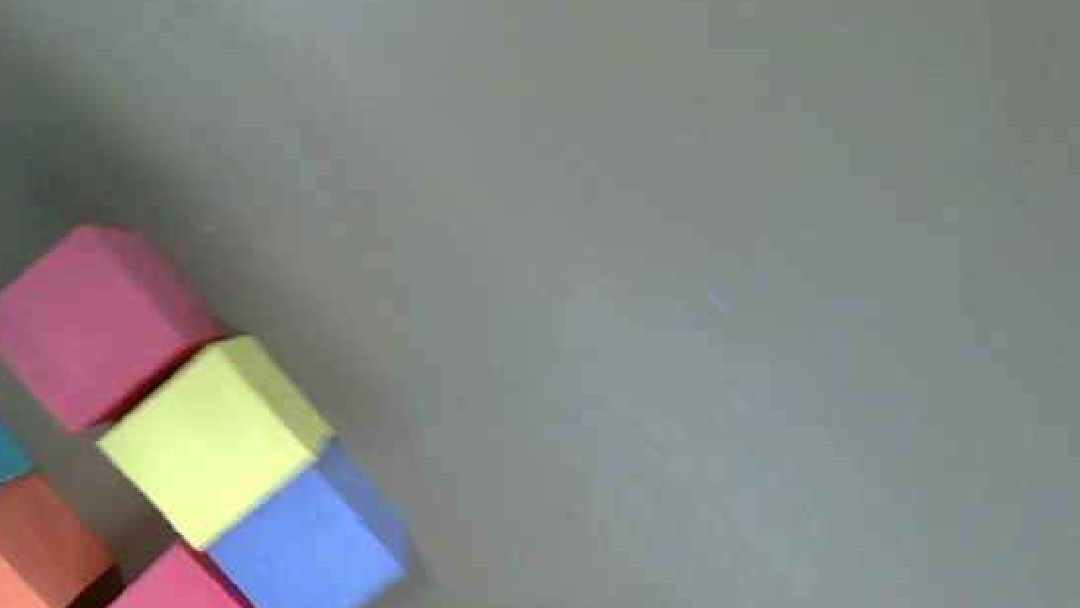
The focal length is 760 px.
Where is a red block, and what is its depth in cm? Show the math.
Pixel: (93, 326)
Opposite edges: (24, 383), (168, 265)
Size in pixels = sqrt((168 - 24)^2 + (383 - 265)^2) = 186 px
Physical size ≈ 7.7 cm
Depth = focal length * physical size / size in pixels = 760 * 7.7 / 186 = 31.5 cm
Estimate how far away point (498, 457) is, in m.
0.368
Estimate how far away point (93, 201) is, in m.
0.343
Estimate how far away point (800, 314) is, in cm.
36.6
